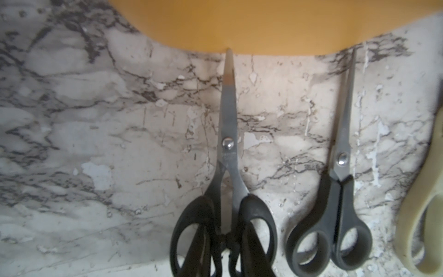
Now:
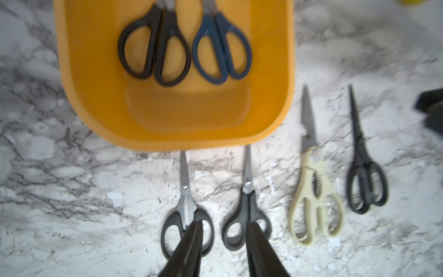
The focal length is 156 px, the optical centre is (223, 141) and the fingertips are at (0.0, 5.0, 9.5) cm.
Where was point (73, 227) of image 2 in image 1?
[24, 223]
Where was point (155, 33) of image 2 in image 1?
out of view
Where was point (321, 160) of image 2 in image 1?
out of view
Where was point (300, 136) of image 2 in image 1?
[438, 81]
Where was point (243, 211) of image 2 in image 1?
[330, 211]
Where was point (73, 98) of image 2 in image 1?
out of view
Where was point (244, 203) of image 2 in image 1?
[333, 198]
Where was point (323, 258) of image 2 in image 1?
out of view
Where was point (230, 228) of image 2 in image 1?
[305, 238]
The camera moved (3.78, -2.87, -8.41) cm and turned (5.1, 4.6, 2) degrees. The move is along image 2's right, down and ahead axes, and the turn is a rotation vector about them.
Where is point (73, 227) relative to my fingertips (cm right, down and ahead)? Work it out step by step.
Match in image 1: (24, 223)
Lens distortion: small
With the camera's turn undone = (24, 223) rotated by (-5.1, -4.6, -2) degrees = (-23, 262)
Parallax in x = -23 - 73 = -96 px
Pixels from centre = -23 - 223 = -246 px
Depth = (focal length * move right - pixels from centre * move ahead) / parallax = (156 * 3.78 - (-246) * (-8.41)) / (-96) = (589.68 - 2068.86) / (-96) = -1479.18 / (-96) = 15.4 cm
Right of the camera ≈ -14.9 cm
Down from the camera ≈ 8.1 cm
From the fingertips = (right, down, depth) - fingertips = (-14.9, 8.1, 15.4) - (0.0, 5.0, 9.5) = (-14.9, 3.1, 5.9) cm
Between the fingers? no
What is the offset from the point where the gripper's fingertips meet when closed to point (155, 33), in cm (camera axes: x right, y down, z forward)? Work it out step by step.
Match in image 1: out of view, so can't triangulate
Depth by eye ≈ 15.7 cm
Right of the camera ≈ -6.9 cm
Down from the camera ≈ -10.2 cm
From the fingertips = (right, down, depth) - fingertips = (-6.9, -10.2, 15.7) - (0.0, 5.0, 9.5) = (-6.9, -15.2, 6.2) cm
Between the fingers? no
